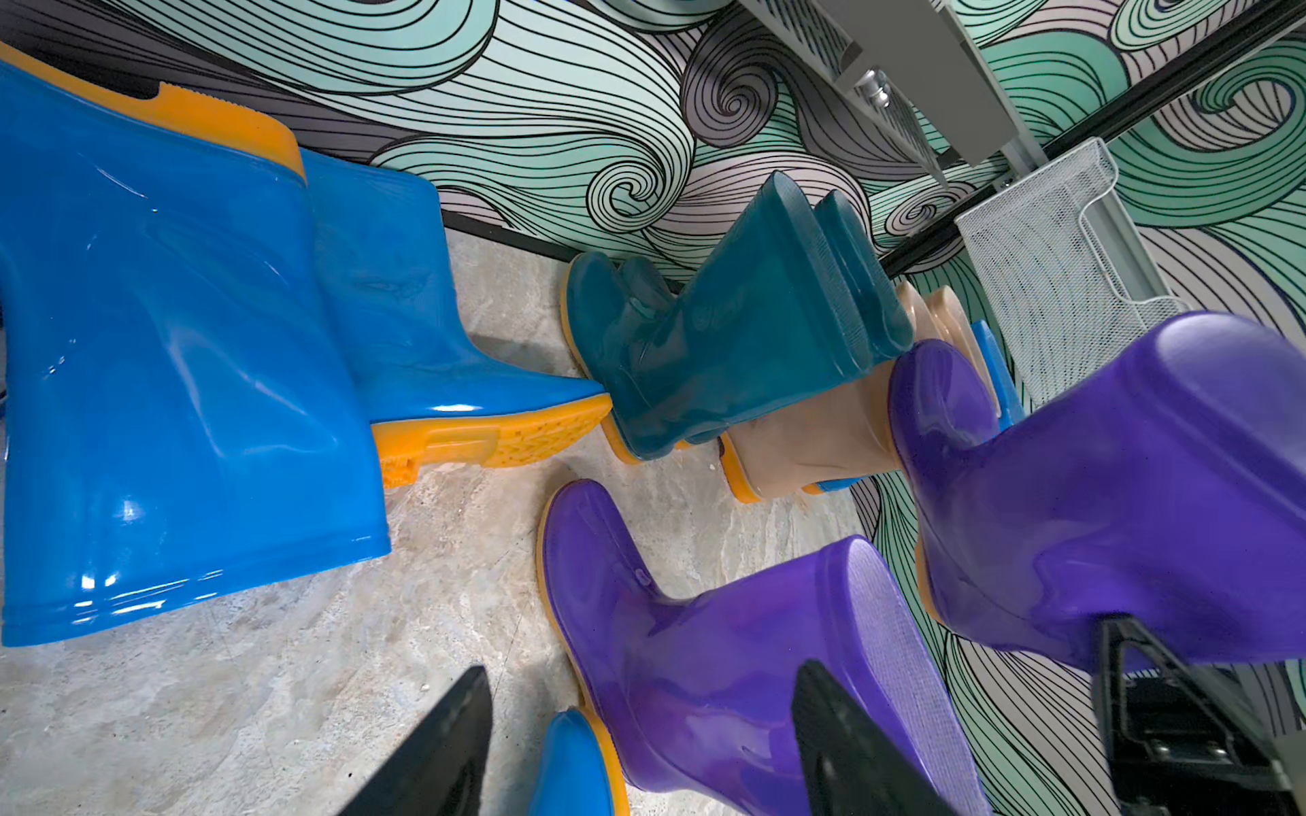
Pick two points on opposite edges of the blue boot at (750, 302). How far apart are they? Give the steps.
Physical span ≈ 26.2 cm
Edges: (587, 372), (840, 265)
Span in pixels = √((840 - 587)² + (372 - 265)²) = 275 px
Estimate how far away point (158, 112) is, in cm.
25.4
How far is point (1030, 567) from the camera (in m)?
0.283
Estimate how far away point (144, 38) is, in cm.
33.4
